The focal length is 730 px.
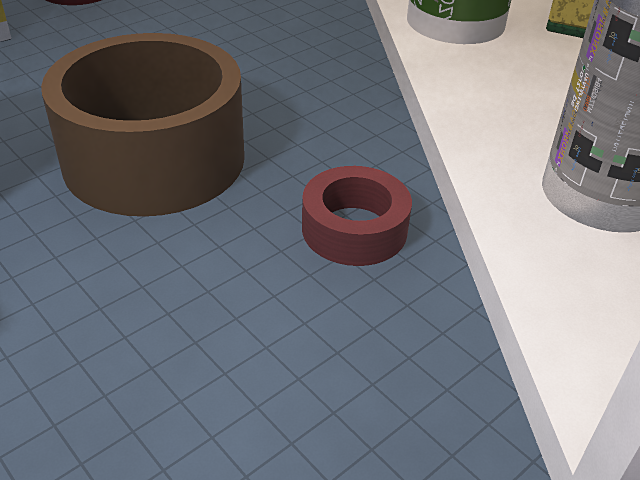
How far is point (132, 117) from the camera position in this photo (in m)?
0.408

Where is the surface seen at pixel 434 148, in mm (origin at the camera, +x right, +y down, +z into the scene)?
(59, -47, 378)

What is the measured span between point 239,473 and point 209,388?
0.038 m

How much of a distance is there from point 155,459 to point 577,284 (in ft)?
0.588

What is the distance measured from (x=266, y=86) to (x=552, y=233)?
20.2cm

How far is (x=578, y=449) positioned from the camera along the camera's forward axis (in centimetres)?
24.4

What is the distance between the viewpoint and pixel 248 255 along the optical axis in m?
0.333

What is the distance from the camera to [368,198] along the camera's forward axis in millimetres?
355

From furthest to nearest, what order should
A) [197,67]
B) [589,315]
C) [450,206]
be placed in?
[197,67] → [450,206] → [589,315]

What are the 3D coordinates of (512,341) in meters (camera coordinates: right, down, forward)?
(0.074, 0.039, 0.283)

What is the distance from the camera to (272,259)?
331 mm

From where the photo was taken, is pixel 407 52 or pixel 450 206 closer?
pixel 450 206

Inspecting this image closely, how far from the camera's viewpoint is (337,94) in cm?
44.0

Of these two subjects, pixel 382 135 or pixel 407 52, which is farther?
pixel 407 52

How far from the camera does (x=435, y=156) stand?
0.377m

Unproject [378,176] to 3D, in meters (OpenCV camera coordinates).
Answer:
(0.028, -0.030, 0.349)

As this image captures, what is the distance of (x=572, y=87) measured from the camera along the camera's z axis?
1.028 ft

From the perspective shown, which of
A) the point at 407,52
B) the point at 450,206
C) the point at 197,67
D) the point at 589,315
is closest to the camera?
the point at 589,315

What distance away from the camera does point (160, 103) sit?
0.407m

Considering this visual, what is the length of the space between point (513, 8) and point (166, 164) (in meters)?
0.288

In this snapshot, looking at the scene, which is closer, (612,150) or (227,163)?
(612,150)

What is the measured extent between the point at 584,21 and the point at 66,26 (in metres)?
0.339
